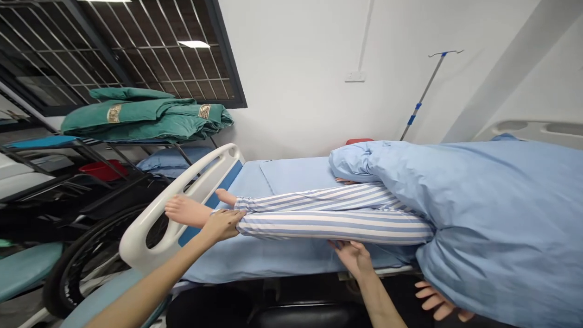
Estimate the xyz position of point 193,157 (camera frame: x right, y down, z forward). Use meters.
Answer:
(-0.993, -0.092, 1.553)

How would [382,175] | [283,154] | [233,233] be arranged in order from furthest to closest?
[283,154]
[382,175]
[233,233]

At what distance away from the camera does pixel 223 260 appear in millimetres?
525

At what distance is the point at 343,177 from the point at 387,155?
32.6 cm

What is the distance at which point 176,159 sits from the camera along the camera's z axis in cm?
138.4

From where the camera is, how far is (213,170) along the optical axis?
0.789 metres

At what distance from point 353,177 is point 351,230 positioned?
18.04 inches

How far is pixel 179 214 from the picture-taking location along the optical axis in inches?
15.25

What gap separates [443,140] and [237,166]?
189.4cm

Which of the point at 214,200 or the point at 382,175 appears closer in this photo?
the point at 382,175

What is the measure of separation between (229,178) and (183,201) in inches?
20.76

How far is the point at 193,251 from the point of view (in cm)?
32.1

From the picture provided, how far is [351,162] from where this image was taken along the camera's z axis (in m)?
0.732

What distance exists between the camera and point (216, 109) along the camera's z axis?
1.149 metres

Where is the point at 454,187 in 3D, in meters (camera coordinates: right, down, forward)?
(0.452, 0.085, 0.365)

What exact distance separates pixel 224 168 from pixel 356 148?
779 mm

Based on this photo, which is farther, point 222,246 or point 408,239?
point 222,246

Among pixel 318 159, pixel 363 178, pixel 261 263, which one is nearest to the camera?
pixel 261 263

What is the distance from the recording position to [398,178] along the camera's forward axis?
0.501 meters

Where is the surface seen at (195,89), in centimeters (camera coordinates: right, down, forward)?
(-87.5, -90.7, 140.6)

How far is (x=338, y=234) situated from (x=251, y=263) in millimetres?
343

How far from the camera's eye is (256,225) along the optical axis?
0.406 metres
